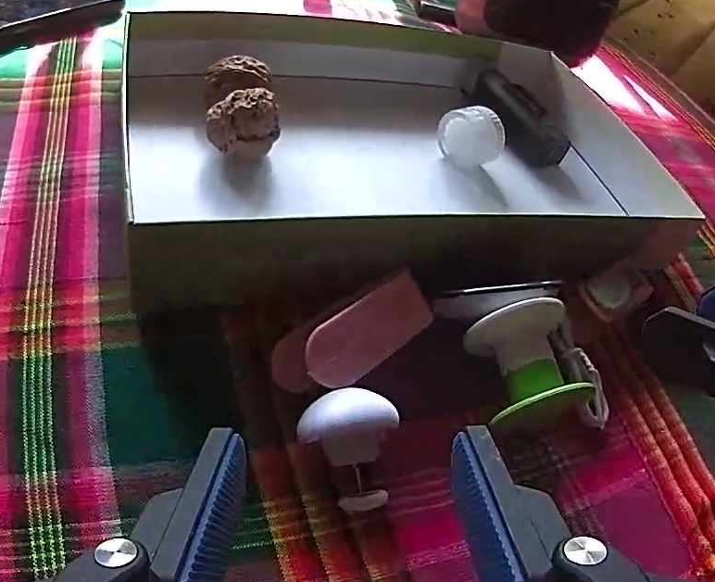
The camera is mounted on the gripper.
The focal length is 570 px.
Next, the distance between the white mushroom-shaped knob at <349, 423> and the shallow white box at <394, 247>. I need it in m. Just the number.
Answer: 0.060
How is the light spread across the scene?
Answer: Unevenly, with bright patches and deep shadows
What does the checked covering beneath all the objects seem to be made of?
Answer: Woven fabric
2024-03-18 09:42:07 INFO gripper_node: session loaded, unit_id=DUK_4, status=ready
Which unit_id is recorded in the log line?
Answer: DUK_4
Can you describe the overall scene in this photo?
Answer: A shallow open box with a pale interior holds two brown, wrinkled lumps, a small translucent round item and a dark elongated object. In front of it, on a colourful plaid cloth, lie pink rounded strips, a white mushroom-shaped item and a white-and-green spool-like item. Two gripper fingers with blue ridged pads reach in from the bottom edge.
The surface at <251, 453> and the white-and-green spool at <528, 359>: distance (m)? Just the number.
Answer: 0.083
